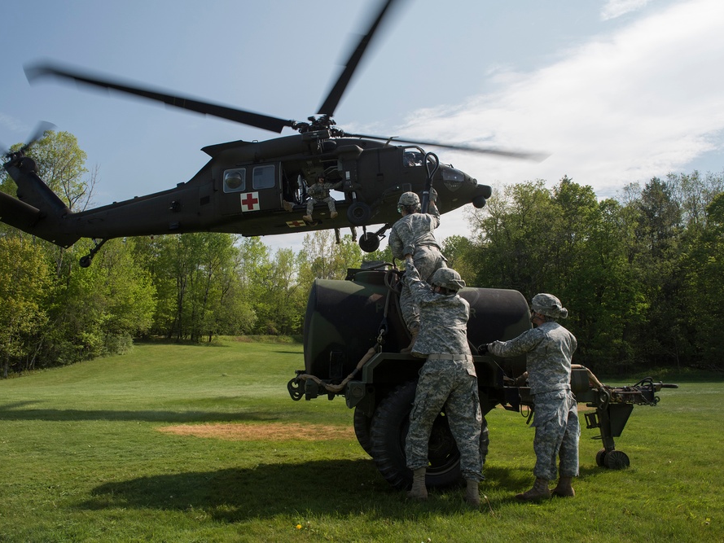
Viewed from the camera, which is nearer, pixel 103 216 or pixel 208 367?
pixel 103 216

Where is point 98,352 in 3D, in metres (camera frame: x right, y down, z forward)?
(-18.05, 5.53, 39.59)

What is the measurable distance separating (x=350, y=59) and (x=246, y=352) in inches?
1498

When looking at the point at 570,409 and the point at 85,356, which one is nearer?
the point at 570,409

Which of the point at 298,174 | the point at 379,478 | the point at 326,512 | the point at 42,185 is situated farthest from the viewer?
the point at 42,185

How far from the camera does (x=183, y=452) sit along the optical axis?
840 cm

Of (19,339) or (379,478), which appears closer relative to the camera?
(379,478)

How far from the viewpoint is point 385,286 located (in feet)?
23.5

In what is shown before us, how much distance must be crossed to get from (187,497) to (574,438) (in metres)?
3.98

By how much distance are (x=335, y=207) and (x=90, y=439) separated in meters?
6.56

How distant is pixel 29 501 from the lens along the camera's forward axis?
18.5 feet

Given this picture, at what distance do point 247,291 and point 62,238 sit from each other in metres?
48.1

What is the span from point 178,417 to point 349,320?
782 centimetres

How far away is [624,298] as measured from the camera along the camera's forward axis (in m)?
40.9

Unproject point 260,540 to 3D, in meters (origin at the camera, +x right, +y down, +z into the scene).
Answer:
(-0.79, 2.10, 4.52)

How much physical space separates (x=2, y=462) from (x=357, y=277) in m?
5.19

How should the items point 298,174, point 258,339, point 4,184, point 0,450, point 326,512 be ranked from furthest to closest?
point 258,339, point 4,184, point 298,174, point 0,450, point 326,512

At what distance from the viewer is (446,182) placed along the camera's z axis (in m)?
12.8

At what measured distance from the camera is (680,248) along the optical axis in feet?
155

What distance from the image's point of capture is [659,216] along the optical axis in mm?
52312

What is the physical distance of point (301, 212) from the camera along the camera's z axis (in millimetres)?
13019

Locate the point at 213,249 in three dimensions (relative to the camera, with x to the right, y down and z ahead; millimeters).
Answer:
(-15231, -2262, 59448)

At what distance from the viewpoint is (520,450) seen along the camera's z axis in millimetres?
8523
